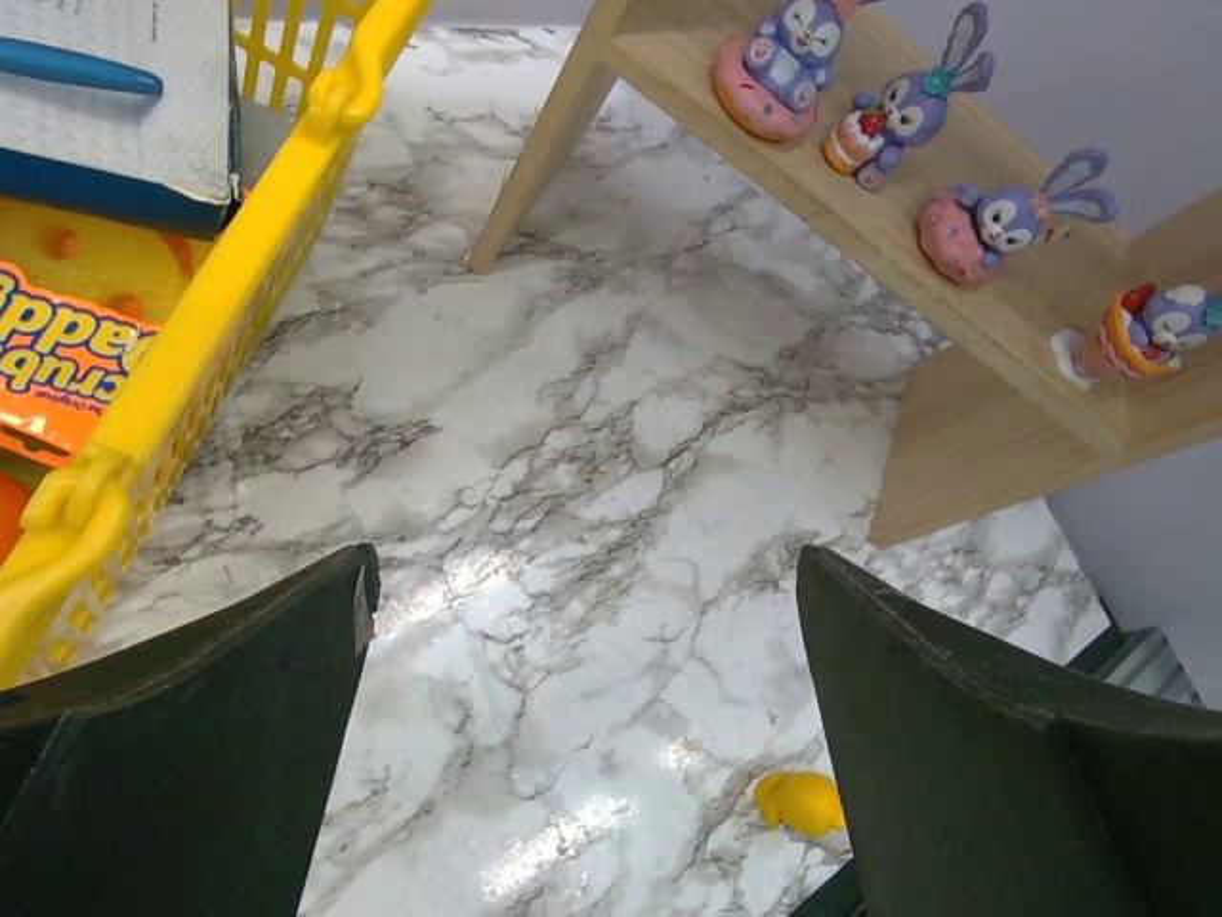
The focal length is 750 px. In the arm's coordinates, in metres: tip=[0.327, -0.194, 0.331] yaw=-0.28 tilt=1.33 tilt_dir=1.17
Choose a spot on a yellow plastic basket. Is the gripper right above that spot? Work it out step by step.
Yellow plastic basket: pixel (90, 511)
Spot straight below the gripper: (355, 716)
Error right in the image: about -0.097 m
Error up in the image: about 0.020 m
Image right, in the arm's axes = (cos(yaw), sin(yaw)) = (cos(-0.28), sin(-0.28)) = (0.961, -0.276)
Image up, in the arm's axes = (-sin(yaw), cos(yaw)) = (0.276, 0.961)
Move = error right * image right + error up * image up = -0.097 * (0.961, -0.276) + 0.020 * (0.276, 0.961) = (-0.088, 0.046) m
Target = tip + move = (0.327, -0.194) + (-0.088, 0.046) = (0.239, -0.148) m
Distance to move = sqrt((-0.088)^2 + 0.046^2) = 0.099 m
Lined up (within 0.02 m)? 0.099 >= 0.02, so no
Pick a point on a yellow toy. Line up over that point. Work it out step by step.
Yellow toy: pixel (799, 801)
Spot straight below the gripper: (355, 716)
Error right in the image: about 0.266 m
Error up in the image: about -0.043 m
Image right, in the arm's axes = (cos(yaw), sin(yaw)) = (cos(-0.28), sin(-0.28)) = (0.961, -0.276)
Image up, in the arm's axes = (-sin(yaw), cos(yaw)) = (0.276, 0.961)
Move = error right * image right + error up * image up = 0.266 * (0.961, -0.276) + (-0.043) * (0.276, 0.961) = (0.244, -0.115) m
Target = tip + move = (0.327, -0.194) + (0.244, -0.115) = (0.571, -0.309) m
Distance to move = sqrt(0.244^2 + (-0.115)^2) = 0.270 m
Lined up before moving (within 0.02 m)? 0.270 >= 0.02, so no
